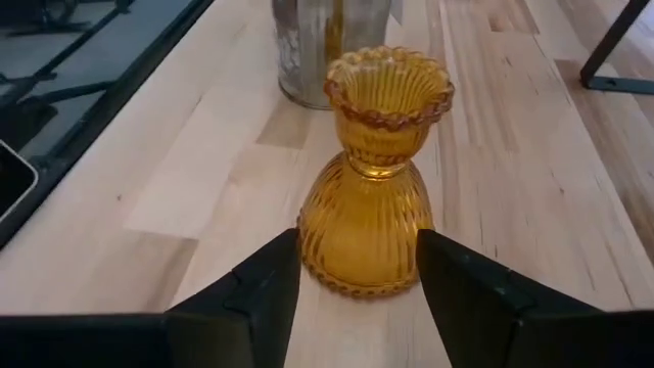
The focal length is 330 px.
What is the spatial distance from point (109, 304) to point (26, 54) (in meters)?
2.15

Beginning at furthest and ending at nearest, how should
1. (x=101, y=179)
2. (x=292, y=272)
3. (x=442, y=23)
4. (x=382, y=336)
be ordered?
(x=442, y=23)
(x=101, y=179)
(x=382, y=336)
(x=292, y=272)

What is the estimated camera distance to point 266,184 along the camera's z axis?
0.19m

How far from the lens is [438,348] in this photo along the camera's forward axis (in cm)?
13.6

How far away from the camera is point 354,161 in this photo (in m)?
0.12

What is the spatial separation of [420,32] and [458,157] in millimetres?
155

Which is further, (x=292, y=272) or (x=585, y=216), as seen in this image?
(x=585, y=216)

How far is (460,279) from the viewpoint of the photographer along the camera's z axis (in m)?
0.08

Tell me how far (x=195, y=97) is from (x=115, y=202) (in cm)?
9.6

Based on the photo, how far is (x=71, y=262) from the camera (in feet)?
0.53

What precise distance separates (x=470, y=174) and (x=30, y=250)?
9.38 inches

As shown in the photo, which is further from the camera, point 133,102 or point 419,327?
point 133,102

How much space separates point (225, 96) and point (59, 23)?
225.7 centimetres

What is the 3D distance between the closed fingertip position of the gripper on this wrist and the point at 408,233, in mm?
32

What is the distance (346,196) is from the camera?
128 millimetres

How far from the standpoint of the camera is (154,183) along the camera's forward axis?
191 mm

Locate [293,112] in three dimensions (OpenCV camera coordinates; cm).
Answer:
(-2.7, -4.9, 23.0)

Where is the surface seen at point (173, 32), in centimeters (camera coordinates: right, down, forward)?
(-14.3, -13.5, 29.3)

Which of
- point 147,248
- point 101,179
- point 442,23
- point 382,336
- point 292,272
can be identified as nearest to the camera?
point 292,272

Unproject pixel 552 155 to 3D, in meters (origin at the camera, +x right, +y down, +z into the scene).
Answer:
(0.136, -0.017, 0.205)

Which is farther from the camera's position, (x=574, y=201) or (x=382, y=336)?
(x=574, y=201)

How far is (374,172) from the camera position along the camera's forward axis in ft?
0.38

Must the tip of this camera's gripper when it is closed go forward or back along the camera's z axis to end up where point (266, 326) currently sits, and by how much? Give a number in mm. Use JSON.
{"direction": "back", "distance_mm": 42}

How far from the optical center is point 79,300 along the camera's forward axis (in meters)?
0.15

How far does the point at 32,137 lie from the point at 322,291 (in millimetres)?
181

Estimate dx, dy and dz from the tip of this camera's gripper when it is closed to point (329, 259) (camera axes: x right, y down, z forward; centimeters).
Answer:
(-1.2, 1.4, 3.2)

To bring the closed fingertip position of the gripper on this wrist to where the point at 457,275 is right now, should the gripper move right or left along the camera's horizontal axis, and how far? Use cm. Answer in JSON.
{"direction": "right", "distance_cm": 1.9}
